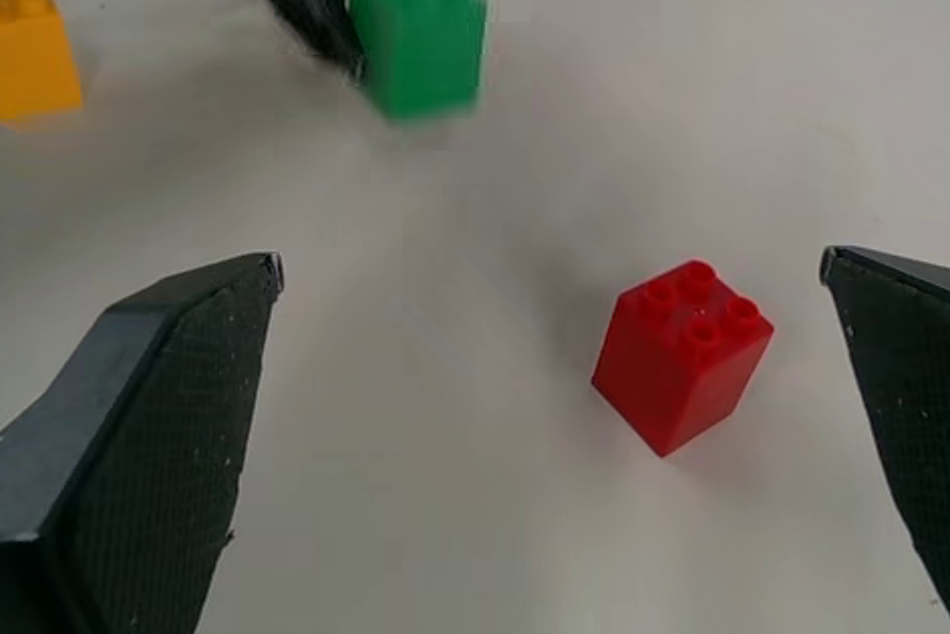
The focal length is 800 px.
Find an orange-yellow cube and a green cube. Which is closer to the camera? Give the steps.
Orange-yellow cube: at (15, 33), depth ≈ 26.9 cm
Green cube: at (417, 13), depth ≈ 23.3 cm
Comparison: 23.3 < 26.9
Closer to the camera: green cube
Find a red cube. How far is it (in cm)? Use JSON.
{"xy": [685, 345], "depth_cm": 19.6}
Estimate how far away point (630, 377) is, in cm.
21.5
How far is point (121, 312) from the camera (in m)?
0.074
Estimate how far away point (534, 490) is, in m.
0.207
